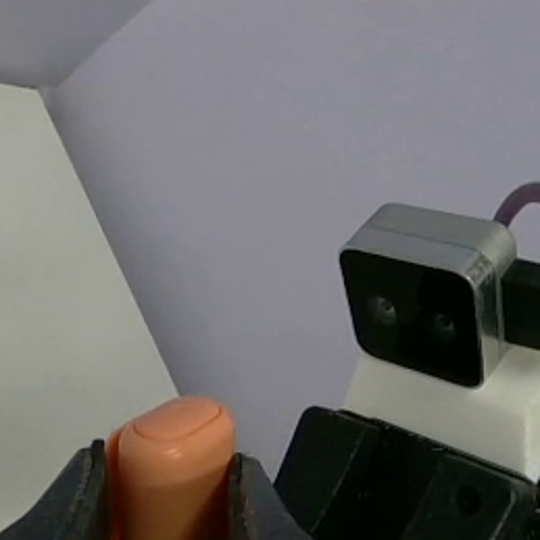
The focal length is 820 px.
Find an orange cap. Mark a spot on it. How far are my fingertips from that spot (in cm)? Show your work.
Where the fingertips would meet: at (175, 471), depth: about 14.9 cm
Orange cap: at (172, 453), depth: about 13.1 cm
Ahead = object depth - fingertip depth = 13.1 - 14.9 = -1.8 cm
Right of the fingertips: about 0.0 cm
Down from the fingertips: about -0.5 cm
Straight-line distance = sqrt(ahead^2 + right^2 + down^2) = sqrt((-1.8)^2 + 0.0^2 + (-0.5)^2) = 1.9 cm
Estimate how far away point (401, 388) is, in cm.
23.4
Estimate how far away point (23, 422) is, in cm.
64.5
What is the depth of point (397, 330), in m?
0.226
